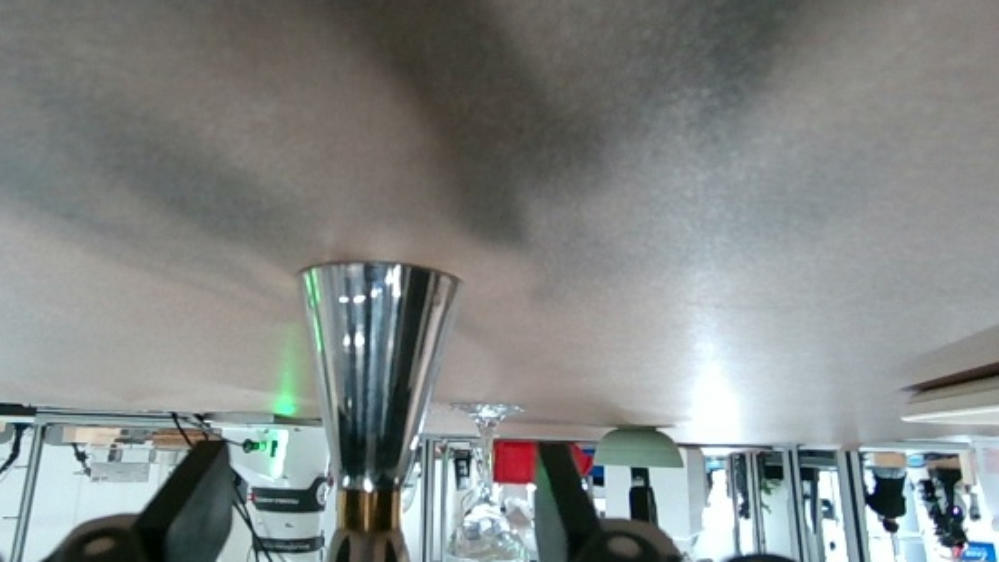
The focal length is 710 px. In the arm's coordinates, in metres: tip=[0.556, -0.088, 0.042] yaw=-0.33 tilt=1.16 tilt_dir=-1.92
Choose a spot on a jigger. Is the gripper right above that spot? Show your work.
Jigger: at (378, 370)
Where the gripper would land: (387, 291)
Offset right in the image ≈ 0.000 m
Offset up in the image ≈ 0.014 m (as if seen from straight overhead; perspective puts the point's pixel below the landing spot)
Image right, in the arm's axes = (cos(yaw), sin(yaw)) = (cos(-0.33), sin(-0.33)) = (0.946, -0.324)
Image up, in the arm's axes = (-sin(yaw), cos(yaw)) = (0.324, 0.946)
Move = offset right × image right + offset up × image up = 0.000 × (0.946, -0.324) + 0.014 × (0.324, 0.946) = (0.005, 0.013) m
Target = tip + move = (0.556, -0.088) + (0.005, 0.013) = (0.561, -0.075) m
Distance to move = √(0.005² + 0.013²) = 0.014 m
Lined up (within 0.02 m)? 0.014 < 0.02, so yes
